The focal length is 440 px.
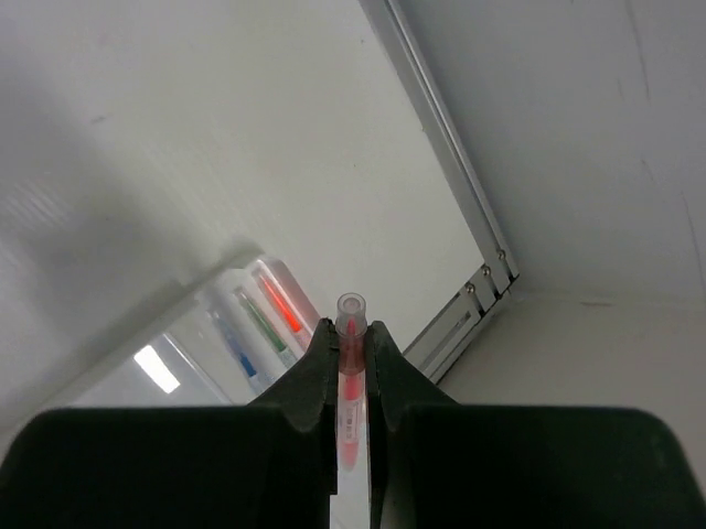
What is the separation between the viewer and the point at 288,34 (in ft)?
1.010

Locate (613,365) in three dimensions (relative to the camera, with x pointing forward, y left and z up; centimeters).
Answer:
(38.6, -22.7, -8.6)

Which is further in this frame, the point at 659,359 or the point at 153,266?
the point at 659,359

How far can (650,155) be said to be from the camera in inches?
12.91

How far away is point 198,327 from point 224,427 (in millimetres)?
268

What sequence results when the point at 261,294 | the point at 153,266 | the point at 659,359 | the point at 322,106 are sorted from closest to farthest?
the point at 153,266 < the point at 261,294 < the point at 322,106 < the point at 659,359

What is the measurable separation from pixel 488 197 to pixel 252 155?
0.267m

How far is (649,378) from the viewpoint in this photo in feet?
1.177

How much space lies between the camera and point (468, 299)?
0.452m

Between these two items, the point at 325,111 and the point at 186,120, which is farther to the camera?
the point at 325,111

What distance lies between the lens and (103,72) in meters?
0.247

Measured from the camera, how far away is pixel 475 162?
1.453 feet

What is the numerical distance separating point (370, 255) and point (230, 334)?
0.128m

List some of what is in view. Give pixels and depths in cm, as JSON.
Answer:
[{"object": "white tray", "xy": [166, 369], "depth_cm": 27.3}, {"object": "thin orange-red pen", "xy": [351, 375], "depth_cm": 12.8}, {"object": "aluminium rail", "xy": [473, 206], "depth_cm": 45.2}]

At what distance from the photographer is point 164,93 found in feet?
0.872

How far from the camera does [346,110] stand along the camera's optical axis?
1.111 ft

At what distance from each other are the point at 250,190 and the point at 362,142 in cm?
10.2

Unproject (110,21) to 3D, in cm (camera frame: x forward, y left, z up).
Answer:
(24.8, 14.4, 14.3)
